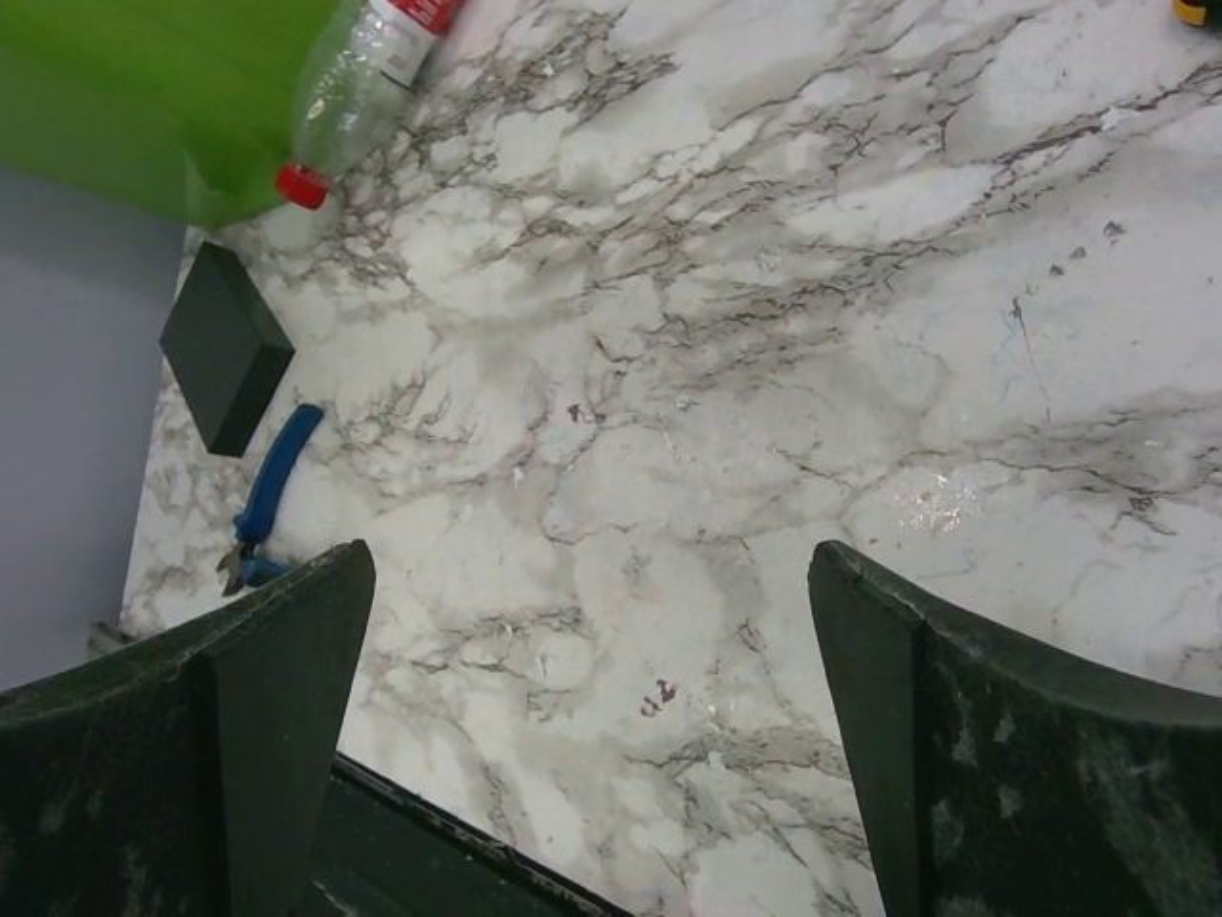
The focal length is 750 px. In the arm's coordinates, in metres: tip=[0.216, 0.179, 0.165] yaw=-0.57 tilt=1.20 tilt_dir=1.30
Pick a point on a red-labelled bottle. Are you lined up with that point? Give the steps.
Red-labelled bottle: at (354, 94)
Spot straight below the gripper: (866, 591)
Error right in the picture ≈ -0.273 m
Error up in the picture ≈ 0.315 m
Picture right, in the arm's axes = (cos(yaw), sin(yaw)) = (cos(-0.57), sin(-0.57)) = (0.842, -0.540)
Picture up, in the arm's axes = (-sin(yaw), cos(yaw)) = (0.540, 0.842)
Move = error right * picture right + error up * picture up = -0.273 * (0.842, -0.540) + 0.315 * (0.540, 0.842) = (-0.060, 0.413) m
New position = tip + move = (0.216, 0.179) + (-0.060, 0.413) = (0.156, 0.592) m
Distance to move = sqrt((-0.060)^2 + 0.413^2) = 0.417 m
Lined up (within 0.02 m)? 0.417 >= 0.02, so no
